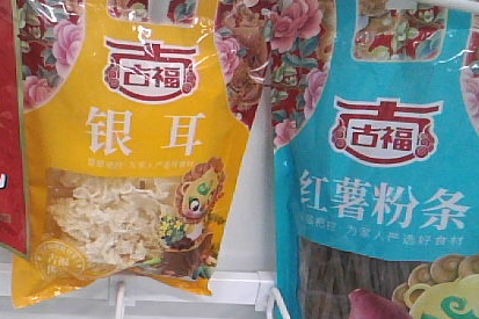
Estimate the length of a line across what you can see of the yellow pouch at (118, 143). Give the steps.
True size ≈ 16.9 cm
Endpoints: (26, 137), (243, 153)
Apparent size = √((243 − 26)² + (153 − 137)²) = 218 px
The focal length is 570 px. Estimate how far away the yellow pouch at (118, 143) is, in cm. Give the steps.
Depth = focal length × true size / apparent size = 570 × 16.9 / 218 = 44.2 cm
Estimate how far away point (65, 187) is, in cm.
43.2
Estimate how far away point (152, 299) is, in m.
0.547
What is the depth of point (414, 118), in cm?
39.2
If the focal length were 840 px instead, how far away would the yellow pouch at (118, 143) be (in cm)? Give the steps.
Depth = focal length × true size / apparent size = 840 × 16.9 / 218 = 65.1 cm
